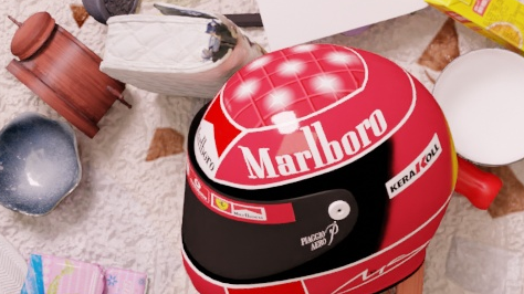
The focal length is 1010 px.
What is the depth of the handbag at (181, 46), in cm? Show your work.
Opposite edges: (107, 21), (264, 51)
True size across the line of sight ≈ 15.7 cm
Apparent size = √((264 − 107)² + (51 − 21)²) = 160 px
Distance = focal length × true size ÷ apparent size = 1010 × 15.7 ÷ 160 = 99.1 cm
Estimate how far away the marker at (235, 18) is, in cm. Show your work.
Opposite edges: (162, 13), (262, 21)
True size across the line of sight ≈ 10.7 cm
Apparent size = √((262 − 162)² + (21 − 13)²) = 100 px
Distance = focal length × true size ÷ apparent size = 1010 × 10.7 ÷ 100 = 108.1 cm
